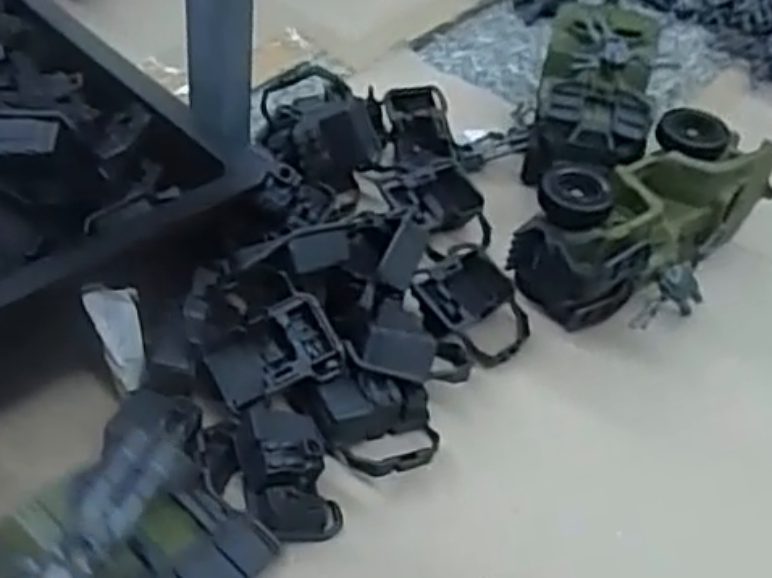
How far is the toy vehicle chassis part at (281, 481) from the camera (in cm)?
48.0
